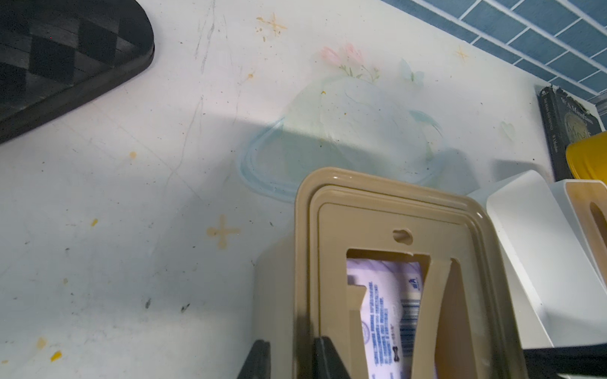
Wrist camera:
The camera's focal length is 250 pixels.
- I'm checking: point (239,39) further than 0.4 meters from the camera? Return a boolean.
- false
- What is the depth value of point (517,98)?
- 46.4 centimeters
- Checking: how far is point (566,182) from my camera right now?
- 31.0 centimeters
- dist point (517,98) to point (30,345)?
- 65.9 centimeters
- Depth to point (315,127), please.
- 25.5 centimeters
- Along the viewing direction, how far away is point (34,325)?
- 12.9 centimeters
